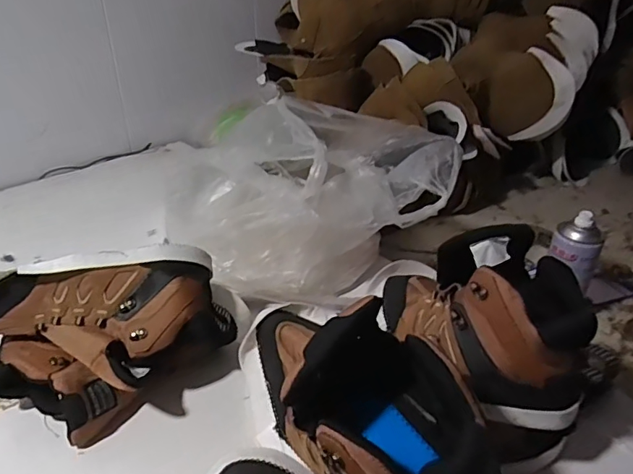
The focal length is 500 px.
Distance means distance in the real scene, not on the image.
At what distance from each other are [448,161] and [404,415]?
0.407 m

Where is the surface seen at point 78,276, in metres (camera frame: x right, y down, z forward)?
(-0.264, 0.044, 0.543)

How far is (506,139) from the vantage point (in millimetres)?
1092

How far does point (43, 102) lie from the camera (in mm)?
1091

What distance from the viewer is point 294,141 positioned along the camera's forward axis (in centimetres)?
76.5

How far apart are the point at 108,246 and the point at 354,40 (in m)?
0.667

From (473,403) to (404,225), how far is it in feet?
1.123

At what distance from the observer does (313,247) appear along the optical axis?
27.71 inches

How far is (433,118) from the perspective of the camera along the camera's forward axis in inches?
40.06

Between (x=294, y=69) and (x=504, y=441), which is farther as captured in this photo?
(x=294, y=69)

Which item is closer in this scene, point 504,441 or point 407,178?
point 504,441

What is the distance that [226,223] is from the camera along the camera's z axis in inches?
26.23

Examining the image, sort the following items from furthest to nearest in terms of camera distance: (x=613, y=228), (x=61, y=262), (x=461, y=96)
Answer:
(x=613, y=228)
(x=461, y=96)
(x=61, y=262)

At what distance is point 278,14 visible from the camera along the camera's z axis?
132.3cm

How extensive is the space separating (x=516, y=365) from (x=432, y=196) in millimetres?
299

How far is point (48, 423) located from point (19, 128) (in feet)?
2.531

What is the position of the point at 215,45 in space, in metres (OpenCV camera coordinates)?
(-0.259, -0.489, 1.270)

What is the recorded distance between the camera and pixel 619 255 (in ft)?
3.258

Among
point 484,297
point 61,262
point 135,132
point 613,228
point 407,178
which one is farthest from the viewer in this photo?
point 135,132

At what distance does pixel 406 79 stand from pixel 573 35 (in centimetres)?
40.1

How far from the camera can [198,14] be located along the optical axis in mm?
1234

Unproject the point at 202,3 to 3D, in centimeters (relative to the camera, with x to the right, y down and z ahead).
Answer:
(-28.2, -57.7, 123.1)
